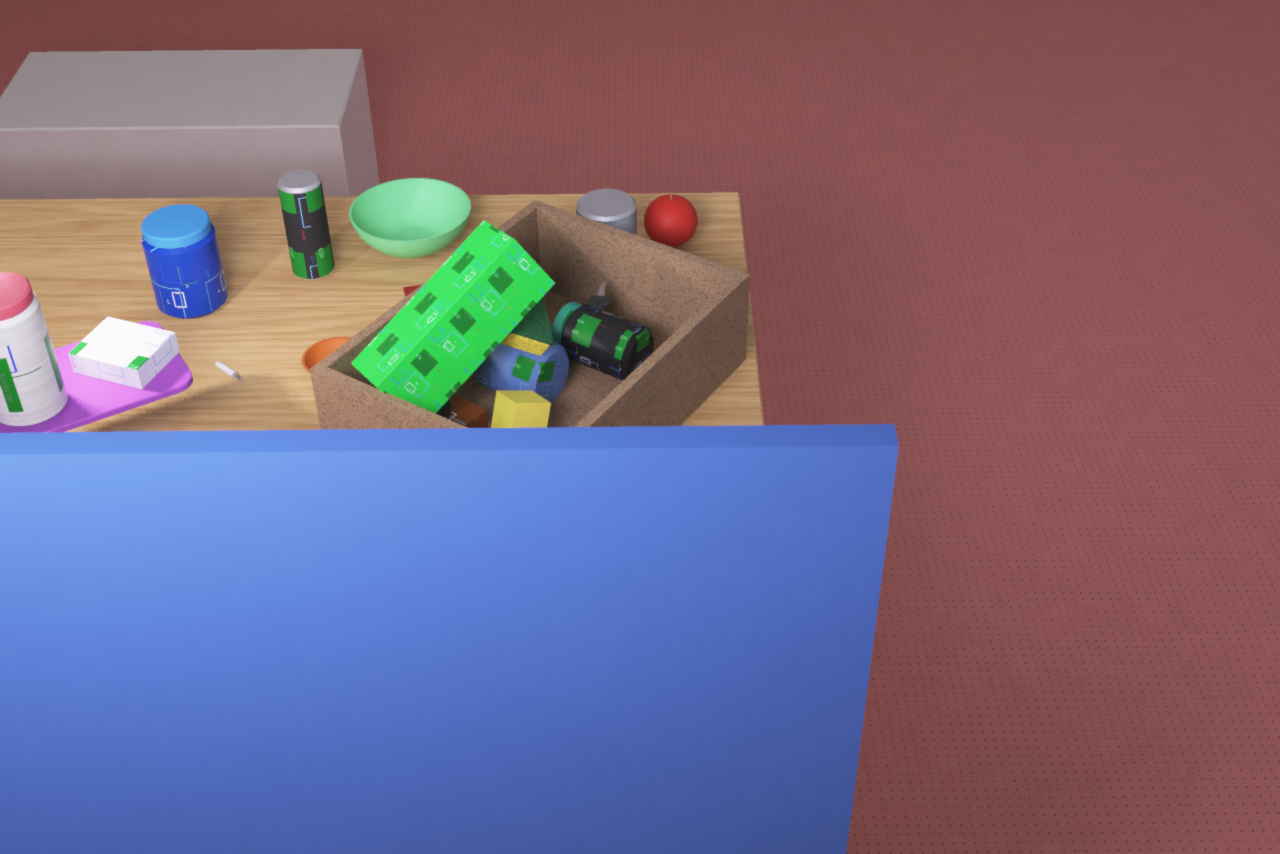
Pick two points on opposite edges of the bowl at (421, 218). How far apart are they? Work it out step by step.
Physical span ≈ 15.1 cm
Edges: (350, 218), (467, 218)
Span in pixels = 467 - 350 = 117 px
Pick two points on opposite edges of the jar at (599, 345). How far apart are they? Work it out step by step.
Physical span ≈ 6.5 cm
Edges: (591, 367), (612, 314)
Span in pixels = √((612 - 591)² + (367 - 314)²) = 57 px
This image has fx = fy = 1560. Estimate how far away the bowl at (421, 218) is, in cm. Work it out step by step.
Depth = focal length · physical span / span in pixels = 1560 · 15.1 / 117 = 201.3 cm
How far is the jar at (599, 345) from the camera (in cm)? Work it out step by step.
Depth = focal length · physical span / span in pixels = 1560 · 6.5 / 57 = 177.9 cm
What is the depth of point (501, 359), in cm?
172.9
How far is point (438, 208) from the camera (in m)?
2.068
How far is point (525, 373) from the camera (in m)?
1.715
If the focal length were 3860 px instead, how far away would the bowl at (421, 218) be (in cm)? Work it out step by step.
Depth = focal length · physical span / span in pixels = 3860 · 15.1 / 117 = 498.2 cm
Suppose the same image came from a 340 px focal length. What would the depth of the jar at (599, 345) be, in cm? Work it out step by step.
Depth = focal length · physical span / span in pixels = 340 · 6.5 / 57 = 38.8 cm
